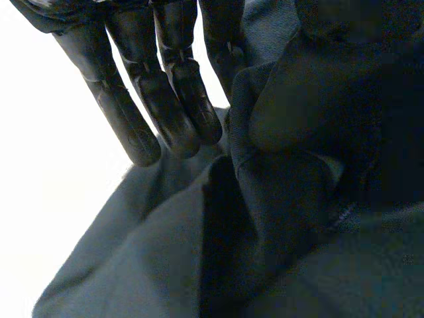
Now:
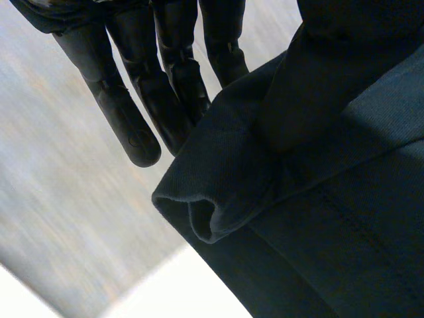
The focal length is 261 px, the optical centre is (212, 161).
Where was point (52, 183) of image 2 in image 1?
out of view
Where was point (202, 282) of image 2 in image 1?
[23, 281]
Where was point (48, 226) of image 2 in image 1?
out of view
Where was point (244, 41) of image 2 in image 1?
hidden
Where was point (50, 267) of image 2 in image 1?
out of view
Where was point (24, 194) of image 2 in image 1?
out of view
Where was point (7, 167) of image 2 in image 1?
out of view
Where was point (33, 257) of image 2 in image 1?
out of view
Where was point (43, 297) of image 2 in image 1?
out of view
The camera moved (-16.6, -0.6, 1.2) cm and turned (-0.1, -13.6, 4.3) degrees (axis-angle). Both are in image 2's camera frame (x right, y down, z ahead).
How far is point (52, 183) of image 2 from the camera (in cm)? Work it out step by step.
Same point in image 1: out of view, so can't triangulate
Depth by eye: about 49.6 cm
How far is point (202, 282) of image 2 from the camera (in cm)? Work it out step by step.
Same point in image 1: (23, 281)
Lens distortion: small
With the camera's turn undone = (23, 281) rotated by (0.1, 13.6, -4.3) degrees = (113, 276)
Disparity in x = 113 - 202 = -89 px
Pixels from centre = 113 - 212 = -99 px
Depth = (focal length * move right - pixels from centre * move ahead) / disparity = (261 * (-16.6) - (-99) * 1.2) / (-89) = (-4332.6 - (-118.8)) / (-89) = -4213.8 / (-89) = 47.3 cm
